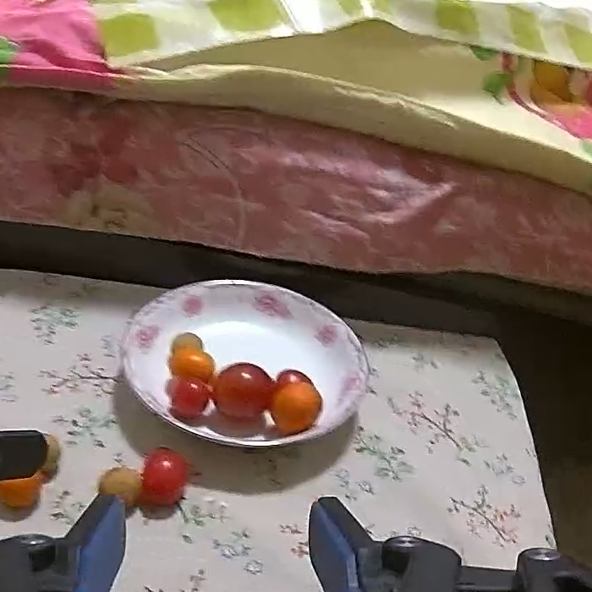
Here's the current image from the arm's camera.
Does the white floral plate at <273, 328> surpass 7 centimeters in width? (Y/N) Y
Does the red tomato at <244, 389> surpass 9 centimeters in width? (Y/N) N
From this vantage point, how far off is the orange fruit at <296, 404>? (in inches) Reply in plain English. From the lens, the orange fruit at <296, 404> is about 15.8 inches away.
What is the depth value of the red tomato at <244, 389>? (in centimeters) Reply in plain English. Measured from the camera, the red tomato at <244, 389> is 40.9 centimeters away.
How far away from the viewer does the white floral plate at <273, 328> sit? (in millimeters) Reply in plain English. The distance between the lens and the white floral plate at <273, 328> is 503 millimeters.
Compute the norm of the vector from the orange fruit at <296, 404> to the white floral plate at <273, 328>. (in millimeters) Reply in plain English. In the real scene, the orange fruit at <296, 404> and the white floral plate at <273, 328> are separated by 116 millimeters, point to point.
